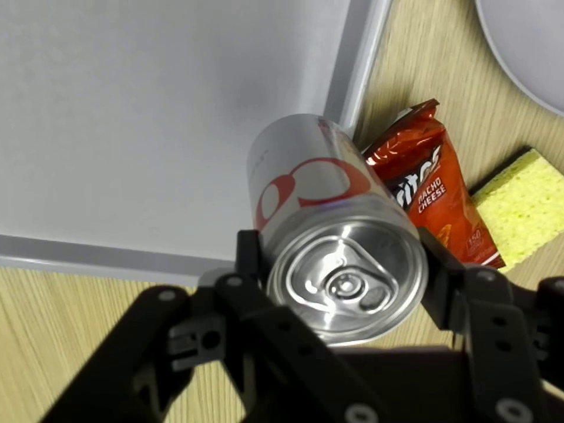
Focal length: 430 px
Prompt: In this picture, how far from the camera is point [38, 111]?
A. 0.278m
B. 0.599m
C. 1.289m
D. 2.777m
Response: A

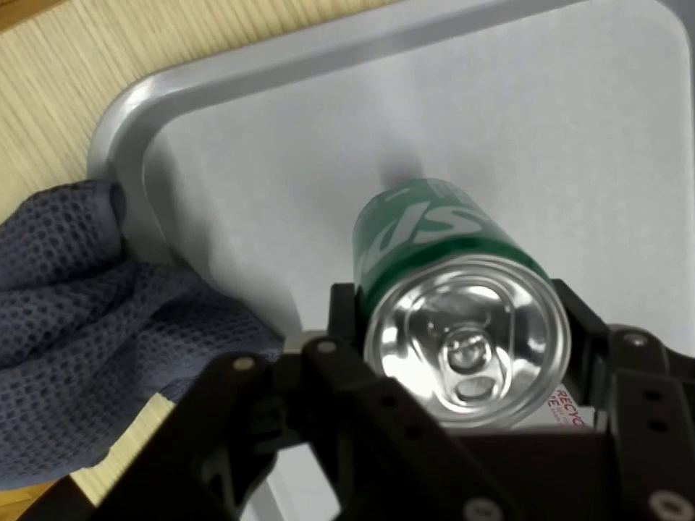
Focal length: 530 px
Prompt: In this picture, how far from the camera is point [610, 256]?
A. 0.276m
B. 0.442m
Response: A

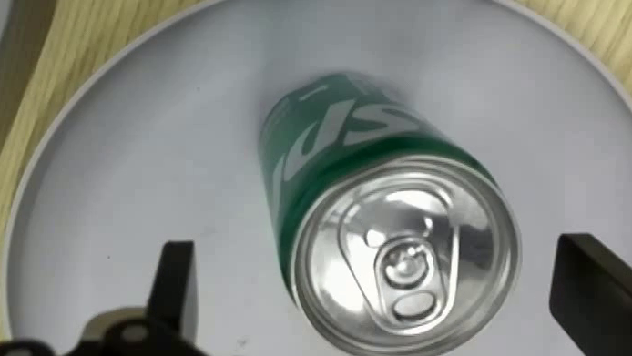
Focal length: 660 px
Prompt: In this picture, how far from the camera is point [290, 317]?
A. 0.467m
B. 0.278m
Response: B

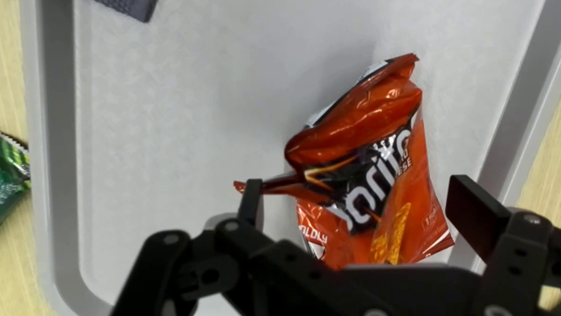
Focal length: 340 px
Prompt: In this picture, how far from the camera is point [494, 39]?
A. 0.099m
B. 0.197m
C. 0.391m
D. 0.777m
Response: B

